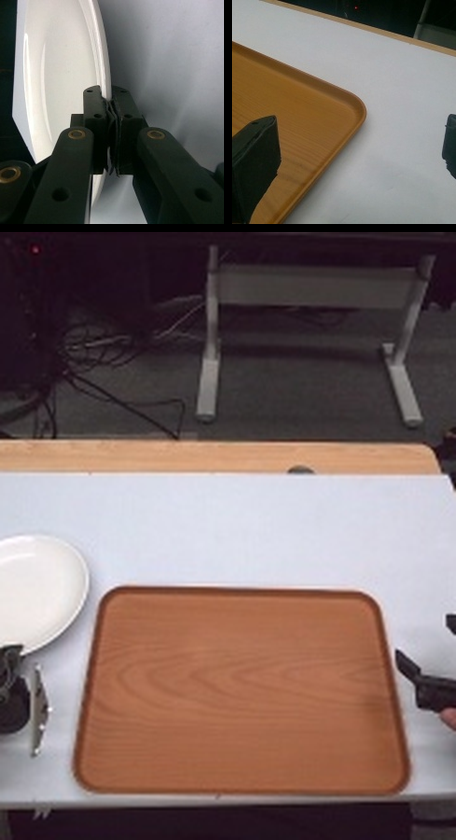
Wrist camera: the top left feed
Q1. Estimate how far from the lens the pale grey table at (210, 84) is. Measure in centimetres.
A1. 9.1

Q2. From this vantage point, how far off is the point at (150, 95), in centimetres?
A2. 12.0

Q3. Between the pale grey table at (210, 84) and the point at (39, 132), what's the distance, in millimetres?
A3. 211

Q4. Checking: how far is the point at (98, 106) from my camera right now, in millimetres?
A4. 97

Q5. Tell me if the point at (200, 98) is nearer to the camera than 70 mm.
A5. No

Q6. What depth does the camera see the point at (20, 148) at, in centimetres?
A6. 135.8

